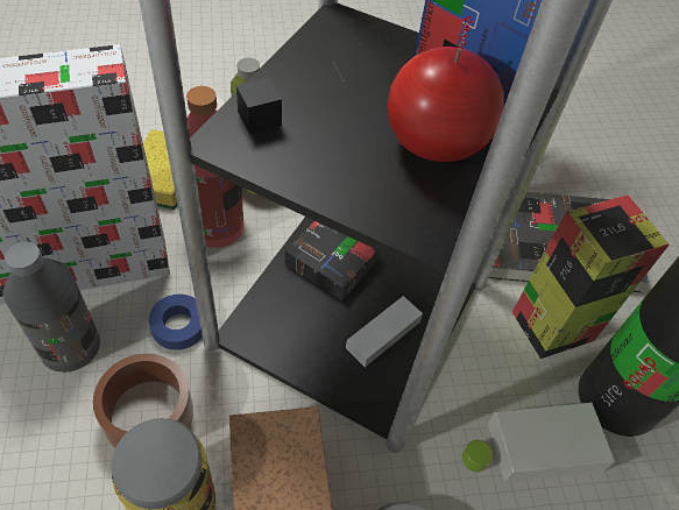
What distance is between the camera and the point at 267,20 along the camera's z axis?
1.111 m

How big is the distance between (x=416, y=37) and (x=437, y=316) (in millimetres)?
270

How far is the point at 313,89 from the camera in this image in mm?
552

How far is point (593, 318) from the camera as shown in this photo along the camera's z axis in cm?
72.0

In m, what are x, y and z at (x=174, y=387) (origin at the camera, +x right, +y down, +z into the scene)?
(-0.177, 0.142, 0.705)

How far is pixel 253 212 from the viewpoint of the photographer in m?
0.862

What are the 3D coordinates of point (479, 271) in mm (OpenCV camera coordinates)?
(164, 20, 789)

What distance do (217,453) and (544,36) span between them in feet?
1.728

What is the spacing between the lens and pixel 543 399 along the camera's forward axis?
0.734 m

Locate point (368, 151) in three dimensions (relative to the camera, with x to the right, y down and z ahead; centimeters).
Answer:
(2.2, -7.9, 51.2)

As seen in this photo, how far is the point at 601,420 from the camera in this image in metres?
0.714

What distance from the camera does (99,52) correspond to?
58.3cm

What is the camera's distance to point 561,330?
0.714 metres

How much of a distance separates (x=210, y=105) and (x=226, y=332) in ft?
0.818

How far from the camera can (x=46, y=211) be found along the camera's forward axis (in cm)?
65.7
